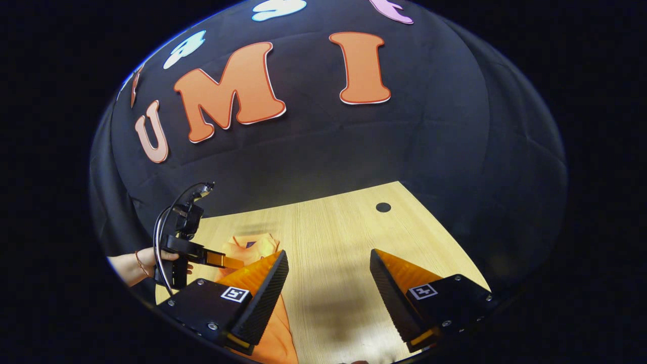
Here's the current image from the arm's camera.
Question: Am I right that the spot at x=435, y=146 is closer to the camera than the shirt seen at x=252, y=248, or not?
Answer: no

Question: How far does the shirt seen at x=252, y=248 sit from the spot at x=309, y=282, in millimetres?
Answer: I'd say 216 mm.

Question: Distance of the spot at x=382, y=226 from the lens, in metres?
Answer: Depth: 0.443 m.

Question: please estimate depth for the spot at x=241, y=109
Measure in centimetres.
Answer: 36.5 cm.

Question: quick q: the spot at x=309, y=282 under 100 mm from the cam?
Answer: no

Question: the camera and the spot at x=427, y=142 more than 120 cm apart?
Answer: no

